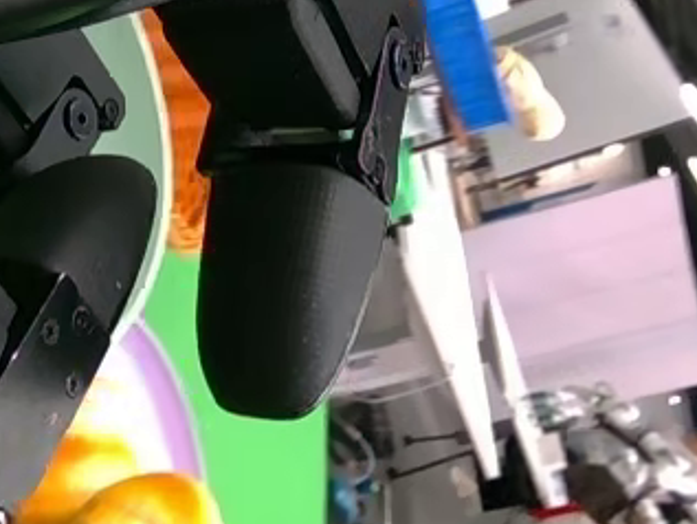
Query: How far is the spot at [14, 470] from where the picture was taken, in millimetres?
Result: approx. 100 millimetres
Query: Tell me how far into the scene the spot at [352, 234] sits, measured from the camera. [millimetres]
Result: approx. 131 millimetres
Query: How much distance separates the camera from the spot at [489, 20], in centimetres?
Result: approx. 173.7 centimetres
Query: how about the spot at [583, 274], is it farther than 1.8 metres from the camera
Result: yes
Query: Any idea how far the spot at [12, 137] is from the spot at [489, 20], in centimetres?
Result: approx. 171.1 centimetres
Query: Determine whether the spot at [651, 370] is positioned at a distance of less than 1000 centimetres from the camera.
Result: yes
